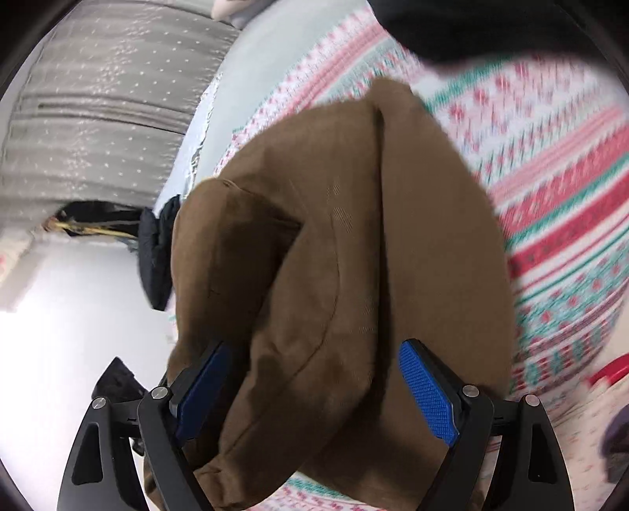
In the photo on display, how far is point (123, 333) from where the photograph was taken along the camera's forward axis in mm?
1206

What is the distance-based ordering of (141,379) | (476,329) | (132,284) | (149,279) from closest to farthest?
(476,329)
(149,279)
(141,379)
(132,284)

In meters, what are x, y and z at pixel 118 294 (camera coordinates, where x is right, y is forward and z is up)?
(-1.515, 1.425, -0.136)

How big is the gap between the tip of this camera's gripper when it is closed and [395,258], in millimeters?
67

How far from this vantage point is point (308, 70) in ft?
0.82

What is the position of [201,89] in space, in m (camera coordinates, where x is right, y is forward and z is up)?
(-1.037, 1.560, 1.717)

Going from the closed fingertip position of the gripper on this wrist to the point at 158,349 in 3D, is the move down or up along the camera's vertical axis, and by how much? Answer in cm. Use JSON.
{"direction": "down", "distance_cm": 42.6}

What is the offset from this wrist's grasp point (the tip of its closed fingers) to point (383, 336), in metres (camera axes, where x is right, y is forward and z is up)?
(0.040, 0.008, 0.001)

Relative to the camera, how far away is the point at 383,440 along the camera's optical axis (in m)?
0.12

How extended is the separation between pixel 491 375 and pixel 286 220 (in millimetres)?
167

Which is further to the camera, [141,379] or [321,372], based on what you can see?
[141,379]

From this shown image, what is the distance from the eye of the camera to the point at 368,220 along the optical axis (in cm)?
14.1

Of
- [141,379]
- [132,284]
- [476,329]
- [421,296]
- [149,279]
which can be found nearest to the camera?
[476,329]

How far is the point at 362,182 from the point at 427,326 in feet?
0.31

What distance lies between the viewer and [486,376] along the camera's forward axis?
87 mm

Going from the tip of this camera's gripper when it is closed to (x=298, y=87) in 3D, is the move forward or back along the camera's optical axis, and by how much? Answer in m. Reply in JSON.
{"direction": "forward", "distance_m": 0.132}

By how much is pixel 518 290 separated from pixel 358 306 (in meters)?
0.09

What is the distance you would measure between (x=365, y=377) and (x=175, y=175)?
1184 mm

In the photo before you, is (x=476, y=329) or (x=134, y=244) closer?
(x=476, y=329)

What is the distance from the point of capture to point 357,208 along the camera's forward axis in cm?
14.3

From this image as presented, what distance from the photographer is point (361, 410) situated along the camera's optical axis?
0.445 feet

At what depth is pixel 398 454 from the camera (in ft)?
0.36

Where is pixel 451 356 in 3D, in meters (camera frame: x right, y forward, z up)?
(0.069, 0.104, -0.040)

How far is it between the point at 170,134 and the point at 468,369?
8.039 feet

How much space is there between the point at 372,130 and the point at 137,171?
235.8cm

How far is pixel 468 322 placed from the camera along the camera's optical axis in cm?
10.2

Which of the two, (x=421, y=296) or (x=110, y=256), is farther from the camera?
(x=110, y=256)
